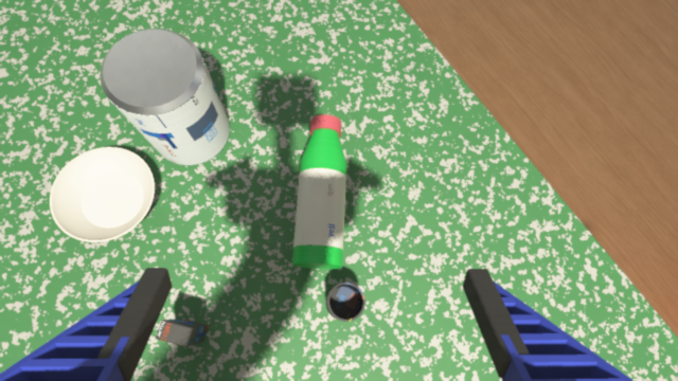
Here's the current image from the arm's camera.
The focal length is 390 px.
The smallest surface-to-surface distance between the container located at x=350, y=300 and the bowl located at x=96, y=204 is 17 centimetres.
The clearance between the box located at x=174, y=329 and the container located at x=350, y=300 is 10 centimetres.
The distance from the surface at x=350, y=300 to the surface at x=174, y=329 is 15 centimetres.
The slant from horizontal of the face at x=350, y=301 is 1°.
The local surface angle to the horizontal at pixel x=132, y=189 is 0°.
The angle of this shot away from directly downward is 18°.
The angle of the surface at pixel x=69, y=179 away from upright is 37°.
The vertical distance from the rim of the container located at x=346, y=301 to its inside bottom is 4 centimetres.
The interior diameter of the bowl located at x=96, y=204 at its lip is 8 centimetres.
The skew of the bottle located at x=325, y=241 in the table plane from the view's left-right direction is 87°.
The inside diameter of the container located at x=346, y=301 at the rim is 3 centimetres.
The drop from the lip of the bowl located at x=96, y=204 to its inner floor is 2 centimetres.
